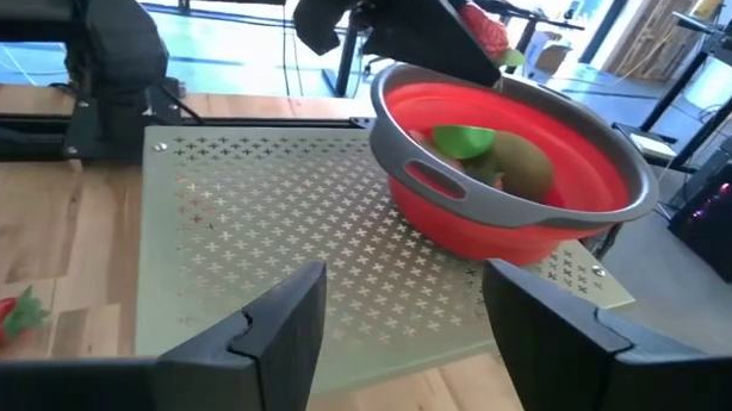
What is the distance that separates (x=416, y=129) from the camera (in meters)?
0.310

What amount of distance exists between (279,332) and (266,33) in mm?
3594

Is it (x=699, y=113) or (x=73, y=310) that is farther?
(x=699, y=113)

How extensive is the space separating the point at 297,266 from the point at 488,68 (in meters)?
0.160

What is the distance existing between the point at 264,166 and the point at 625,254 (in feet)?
7.733

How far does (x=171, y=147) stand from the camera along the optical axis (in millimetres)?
285

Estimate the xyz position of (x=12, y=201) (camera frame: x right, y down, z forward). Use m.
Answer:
(-0.366, -0.004, 0.404)

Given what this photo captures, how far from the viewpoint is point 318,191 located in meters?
0.290

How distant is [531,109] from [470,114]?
5.4 centimetres

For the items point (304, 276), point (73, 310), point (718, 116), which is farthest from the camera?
point (718, 116)

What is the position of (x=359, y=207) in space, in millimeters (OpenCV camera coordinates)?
(-5, 2, 286)

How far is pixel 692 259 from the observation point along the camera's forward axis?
2.202 m

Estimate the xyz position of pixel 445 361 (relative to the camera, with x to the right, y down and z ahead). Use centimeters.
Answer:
(4.4, 8.6, 21.0)

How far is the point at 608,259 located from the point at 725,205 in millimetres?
821

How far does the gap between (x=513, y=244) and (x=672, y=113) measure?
4567 millimetres

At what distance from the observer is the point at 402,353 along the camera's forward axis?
0.667 ft

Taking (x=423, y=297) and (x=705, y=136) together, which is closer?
(x=423, y=297)

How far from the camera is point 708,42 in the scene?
248.4 cm

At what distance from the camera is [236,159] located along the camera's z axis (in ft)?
0.966

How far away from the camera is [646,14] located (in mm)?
4243

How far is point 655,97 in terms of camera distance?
4.350m

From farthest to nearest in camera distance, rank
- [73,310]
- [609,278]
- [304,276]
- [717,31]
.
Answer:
1. [717,31]
2. [73,310]
3. [609,278]
4. [304,276]

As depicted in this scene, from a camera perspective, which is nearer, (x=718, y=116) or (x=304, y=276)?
(x=304, y=276)
